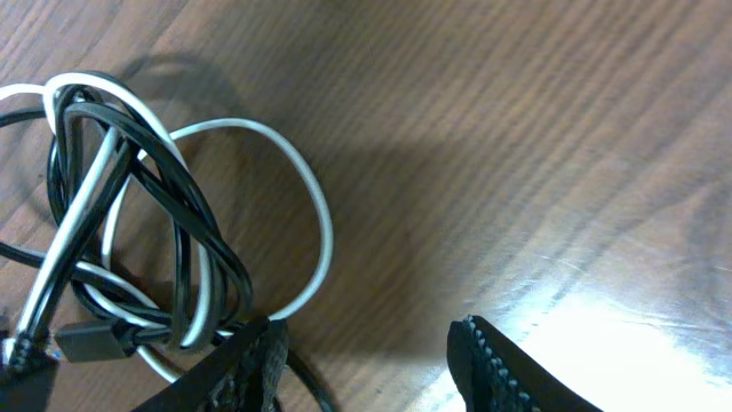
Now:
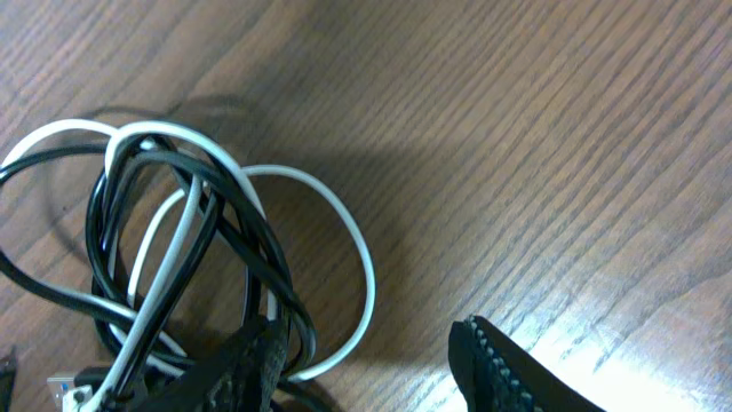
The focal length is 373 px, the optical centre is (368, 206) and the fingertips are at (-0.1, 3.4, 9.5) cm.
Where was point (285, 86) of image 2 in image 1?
[239, 41]
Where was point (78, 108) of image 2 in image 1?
[45, 77]
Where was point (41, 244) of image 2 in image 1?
[22, 211]
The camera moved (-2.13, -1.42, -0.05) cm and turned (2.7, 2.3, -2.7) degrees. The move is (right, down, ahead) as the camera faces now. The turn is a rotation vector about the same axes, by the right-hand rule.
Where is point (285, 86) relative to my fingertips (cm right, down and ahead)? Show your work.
Same point in image 1: (239, 41)
Lens distortion: small
Without the rotation = (239, 41) rotated by (-2.7, -2.3, 2.7) degrees = (232, 53)
Disparity in x = 232 - 285 = -53 px
Pixels from centre = 232 - 368 = -136 px
Depth = (focal length * move right - pixels from centre * move ahead) / disparity = (373 * (-2.13) - (-136) * (-0.05)) / (-53) = (-794.49 - 6.8) / (-53) = -801.29 / (-53) = 15.1 cm
Right of the camera = (x - centre x) * depth / focal length = (285 - 368) * 15.1 / 373 = -3.4 cm
Down from the camera = (y - centre y) * depth / focal length = (86 - 206) * 15.1 / 373 = -4.9 cm
Offset = (right, down, depth) - fingertips = (-3.4, -4.9, 15.1) - (-0.1, 3.4, 9.5) = (-3.3, -8.3, 5.6) cm
Between the fingers? no
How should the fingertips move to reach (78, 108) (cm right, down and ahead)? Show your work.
Same point in image 1: (45, 77)
Lens distortion: small
Without the rotation = (45, 77) rotated by (-2.7, -2.3, 2.7) degrees = (30, 77)
Disparity in x = 30 - 78 = -48 px
Pixels from centre = 30 - 368 = -338 px
Depth = (focal length * move right - pixels from centre * move ahead) / disparity = (373 * (-2.13) - (-338) * (-0.05)) / (-48) = (-794.49 - 16.9) / (-48) = -811.39 / (-48) = 16.9 cm
Right of the camera: about -13.4 cm
Down from the camera: about -4.5 cm
Offset = (right, down, depth) - fingertips = (-13.4, -4.5, 16.9) - (-0.1, 3.4, 9.5) = (-13.3, -7.9, 7.4) cm
Between the fingers? no
